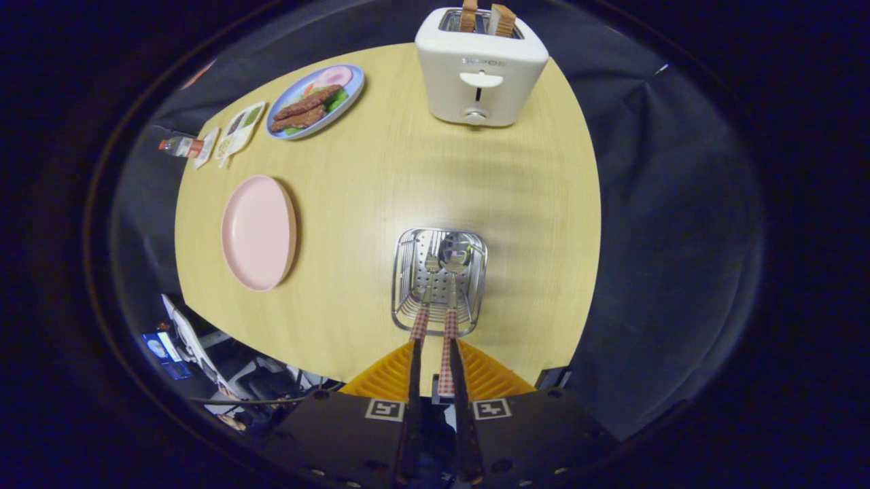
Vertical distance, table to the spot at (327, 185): 0 inches.
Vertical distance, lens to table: 11 inches.
